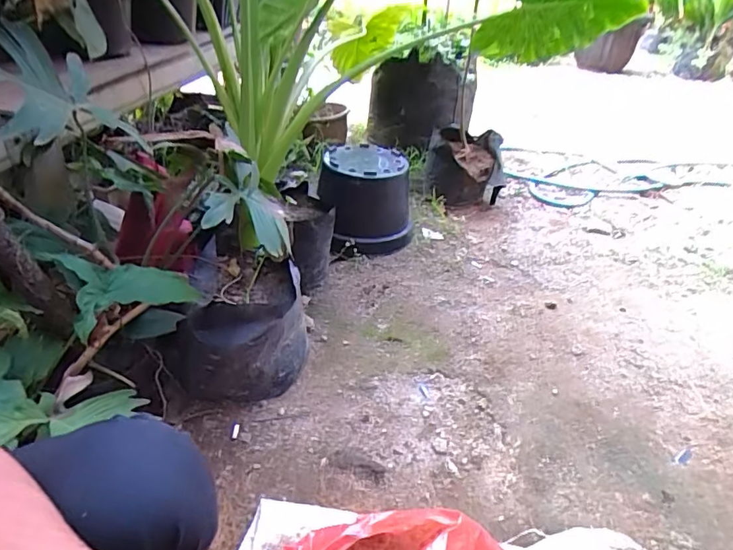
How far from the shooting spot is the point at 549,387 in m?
1.052

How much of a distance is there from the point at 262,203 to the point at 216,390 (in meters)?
0.369

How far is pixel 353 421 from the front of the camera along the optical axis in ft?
3.127

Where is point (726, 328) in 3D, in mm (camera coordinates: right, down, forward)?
(876, 130, 1247)

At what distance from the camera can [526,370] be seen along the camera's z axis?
109.3cm

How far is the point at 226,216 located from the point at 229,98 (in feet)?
1.645

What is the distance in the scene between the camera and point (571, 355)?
1.141 metres

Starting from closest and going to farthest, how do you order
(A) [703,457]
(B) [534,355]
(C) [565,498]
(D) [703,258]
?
1. (C) [565,498]
2. (A) [703,457]
3. (B) [534,355]
4. (D) [703,258]

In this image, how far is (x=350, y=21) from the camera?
1574mm

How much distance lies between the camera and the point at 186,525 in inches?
11.97

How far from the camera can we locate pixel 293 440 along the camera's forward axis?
2.986 feet

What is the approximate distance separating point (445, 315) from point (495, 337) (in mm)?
126

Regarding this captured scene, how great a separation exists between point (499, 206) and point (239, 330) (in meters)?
1.103

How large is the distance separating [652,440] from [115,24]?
51.82 inches

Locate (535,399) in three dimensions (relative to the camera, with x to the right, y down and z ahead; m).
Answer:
(0.339, 0.249, 1.024)

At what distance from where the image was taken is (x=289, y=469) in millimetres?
857

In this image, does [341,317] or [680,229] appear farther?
[680,229]

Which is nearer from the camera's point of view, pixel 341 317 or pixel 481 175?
pixel 341 317

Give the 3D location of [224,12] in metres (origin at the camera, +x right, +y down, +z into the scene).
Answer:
(-0.338, -0.625, 1.212)

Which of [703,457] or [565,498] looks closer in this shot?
[565,498]

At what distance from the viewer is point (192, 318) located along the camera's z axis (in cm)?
86.3

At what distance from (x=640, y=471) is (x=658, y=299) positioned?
59.7cm

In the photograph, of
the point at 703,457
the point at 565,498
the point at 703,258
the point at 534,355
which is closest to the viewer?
the point at 565,498
